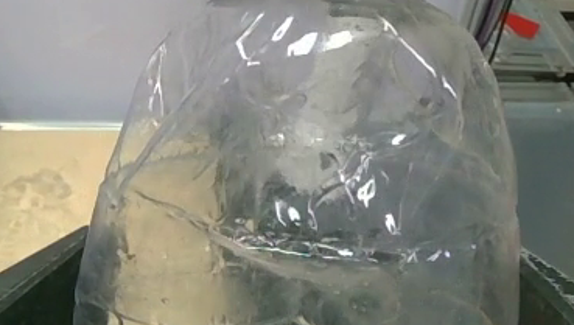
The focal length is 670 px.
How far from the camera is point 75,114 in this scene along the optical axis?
0.90 m

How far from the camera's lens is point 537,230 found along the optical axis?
0.80 m

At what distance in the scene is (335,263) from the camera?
0.10 meters

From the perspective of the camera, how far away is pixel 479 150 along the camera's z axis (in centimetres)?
10.2

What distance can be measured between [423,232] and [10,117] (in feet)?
2.90

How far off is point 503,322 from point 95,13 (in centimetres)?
77.5

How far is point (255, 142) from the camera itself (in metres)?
0.10

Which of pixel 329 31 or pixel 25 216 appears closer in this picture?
pixel 329 31

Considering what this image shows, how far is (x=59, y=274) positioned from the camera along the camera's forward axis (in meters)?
0.12

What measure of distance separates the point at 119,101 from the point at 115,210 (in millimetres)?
822

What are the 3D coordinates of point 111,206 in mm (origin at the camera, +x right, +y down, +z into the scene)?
(-27, 7, 106)

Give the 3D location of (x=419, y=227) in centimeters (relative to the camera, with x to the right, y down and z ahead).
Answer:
(2.0, 1.0, 9.9)

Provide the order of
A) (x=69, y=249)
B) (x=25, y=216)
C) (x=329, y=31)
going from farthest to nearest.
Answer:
(x=25, y=216)
(x=69, y=249)
(x=329, y=31)

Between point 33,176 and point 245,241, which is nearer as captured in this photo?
point 245,241

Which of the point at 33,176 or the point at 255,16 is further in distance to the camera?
the point at 33,176

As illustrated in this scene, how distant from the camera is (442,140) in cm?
9.9

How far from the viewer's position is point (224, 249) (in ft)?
0.33

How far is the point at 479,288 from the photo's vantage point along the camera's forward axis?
0.339 feet

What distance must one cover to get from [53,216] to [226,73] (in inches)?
27.51

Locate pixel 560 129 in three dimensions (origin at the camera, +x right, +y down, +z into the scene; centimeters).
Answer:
(40.2, -4.8, 95.8)

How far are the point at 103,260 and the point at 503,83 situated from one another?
99.5cm

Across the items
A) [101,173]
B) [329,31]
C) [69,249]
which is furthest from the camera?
[101,173]
